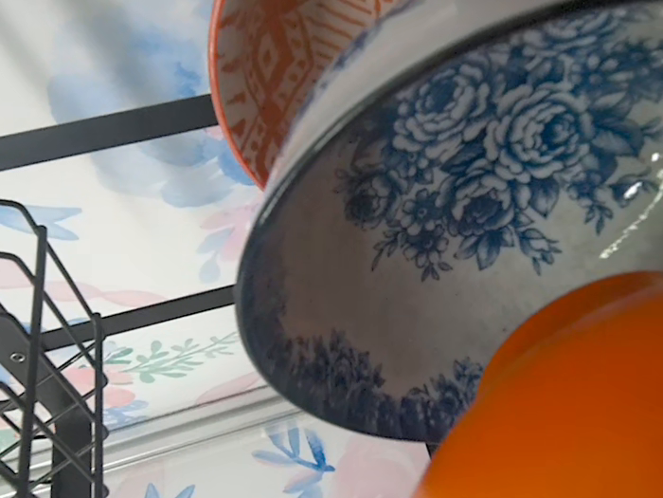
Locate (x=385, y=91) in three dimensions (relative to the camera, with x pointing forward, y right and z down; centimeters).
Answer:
(8.3, 0.7, -1.9)

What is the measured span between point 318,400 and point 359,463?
21.69 inches

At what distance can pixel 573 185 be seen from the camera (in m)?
0.161

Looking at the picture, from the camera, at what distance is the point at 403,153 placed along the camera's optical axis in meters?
0.151

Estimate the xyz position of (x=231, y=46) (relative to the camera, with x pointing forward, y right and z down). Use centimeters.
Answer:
(15.1, -2.2, -4.3)

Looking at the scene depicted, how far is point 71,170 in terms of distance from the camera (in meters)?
0.369

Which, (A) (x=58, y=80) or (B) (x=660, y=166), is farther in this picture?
(A) (x=58, y=80)

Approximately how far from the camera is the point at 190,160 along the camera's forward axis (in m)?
0.382

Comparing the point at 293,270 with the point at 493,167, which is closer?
the point at 293,270

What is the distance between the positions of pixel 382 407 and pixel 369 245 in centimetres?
3.8

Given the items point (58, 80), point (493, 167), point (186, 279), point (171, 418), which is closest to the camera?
point (493, 167)

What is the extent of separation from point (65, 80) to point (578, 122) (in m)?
0.255

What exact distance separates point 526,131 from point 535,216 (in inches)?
0.97

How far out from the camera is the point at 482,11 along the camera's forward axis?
0.264ft

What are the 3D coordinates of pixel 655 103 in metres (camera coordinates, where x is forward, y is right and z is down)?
(0.140, 0.073, -0.030)

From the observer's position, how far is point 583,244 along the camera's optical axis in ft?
0.546

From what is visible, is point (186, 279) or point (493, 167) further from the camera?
point (186, 279)

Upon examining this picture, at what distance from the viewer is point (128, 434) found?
0.670m

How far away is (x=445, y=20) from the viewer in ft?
0.276

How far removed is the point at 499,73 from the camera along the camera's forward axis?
0.140 metres

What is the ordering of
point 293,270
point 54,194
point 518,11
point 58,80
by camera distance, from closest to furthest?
point 518,11, point 293,270, point 58,80, point 54,194

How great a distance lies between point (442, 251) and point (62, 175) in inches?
10.71
